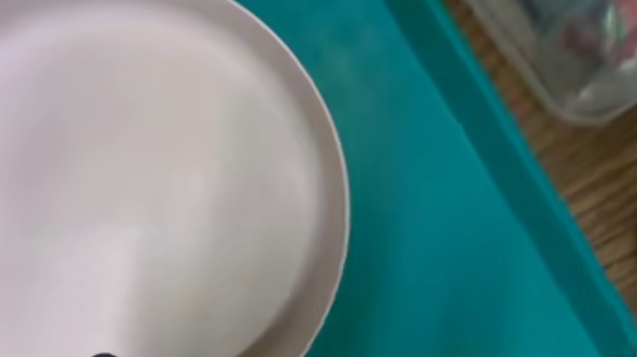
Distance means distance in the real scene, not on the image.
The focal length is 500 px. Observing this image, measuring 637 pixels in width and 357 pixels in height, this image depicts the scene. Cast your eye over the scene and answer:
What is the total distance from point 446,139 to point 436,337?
84 mm

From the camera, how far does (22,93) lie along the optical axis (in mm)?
207

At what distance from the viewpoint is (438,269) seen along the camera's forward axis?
0.682ft

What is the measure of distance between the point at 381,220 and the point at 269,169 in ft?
0.166

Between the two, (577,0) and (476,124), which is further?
(476,124)

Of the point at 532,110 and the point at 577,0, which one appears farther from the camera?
the point at 532,110

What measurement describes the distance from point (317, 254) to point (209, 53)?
88 mm

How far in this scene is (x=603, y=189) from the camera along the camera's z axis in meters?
0.211

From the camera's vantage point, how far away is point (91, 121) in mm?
207

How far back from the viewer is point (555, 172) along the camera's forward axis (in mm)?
212

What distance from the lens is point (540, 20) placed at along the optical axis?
17.4 centimetres

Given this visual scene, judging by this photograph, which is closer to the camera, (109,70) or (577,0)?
(577,0)

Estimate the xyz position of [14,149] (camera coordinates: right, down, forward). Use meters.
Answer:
(-0.118, -0.011, 0.208)

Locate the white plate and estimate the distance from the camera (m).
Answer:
[101,189], 0.207 m

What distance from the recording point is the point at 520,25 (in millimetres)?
190

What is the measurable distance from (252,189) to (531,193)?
0.113 m

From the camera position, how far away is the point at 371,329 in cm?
20.7

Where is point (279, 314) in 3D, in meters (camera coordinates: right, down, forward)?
(-0.015, 0.054, 0.199)
